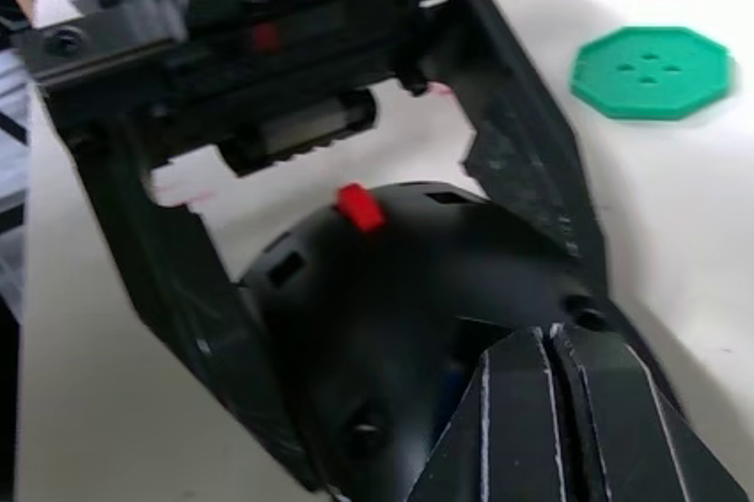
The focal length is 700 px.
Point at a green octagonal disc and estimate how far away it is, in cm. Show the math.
Pixel: (643, 71)
Edges: (573, 73), (731, 73)
Size in pixels = 731 - 573 = 158 px
True size ≈ 4.5 cm
Depth = focal length × true size / size in pixels = 700 × 4.5 / 158 = 19.9 cm
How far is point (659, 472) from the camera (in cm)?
6.4
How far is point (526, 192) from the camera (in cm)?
14.2
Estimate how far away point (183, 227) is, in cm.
12.1
